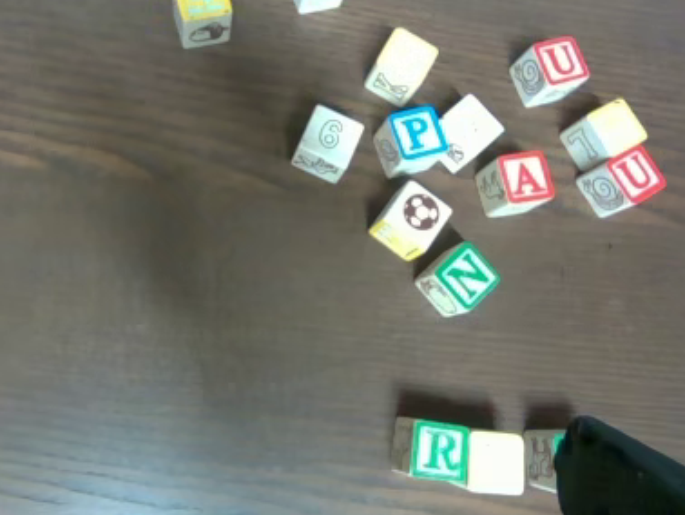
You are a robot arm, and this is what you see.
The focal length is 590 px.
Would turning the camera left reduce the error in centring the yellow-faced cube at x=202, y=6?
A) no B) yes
B) yes

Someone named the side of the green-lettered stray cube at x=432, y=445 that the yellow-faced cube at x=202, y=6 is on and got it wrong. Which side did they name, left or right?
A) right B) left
A) right

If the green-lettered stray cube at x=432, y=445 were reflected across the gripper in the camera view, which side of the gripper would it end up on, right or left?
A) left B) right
A) left

